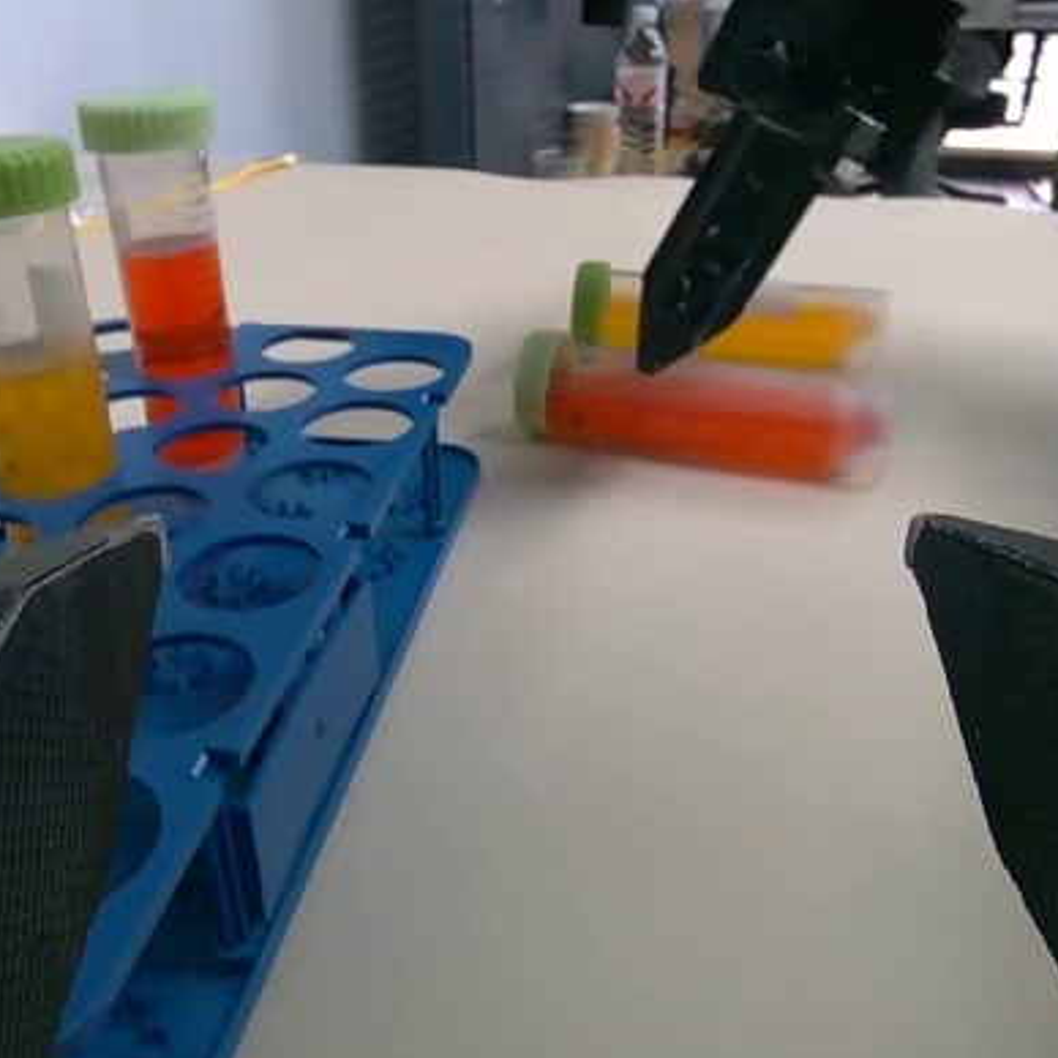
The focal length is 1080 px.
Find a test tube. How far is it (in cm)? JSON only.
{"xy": [723, 415], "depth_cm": 33.3}
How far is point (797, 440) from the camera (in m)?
0.326
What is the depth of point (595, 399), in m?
0.346
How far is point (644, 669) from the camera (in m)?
0.250
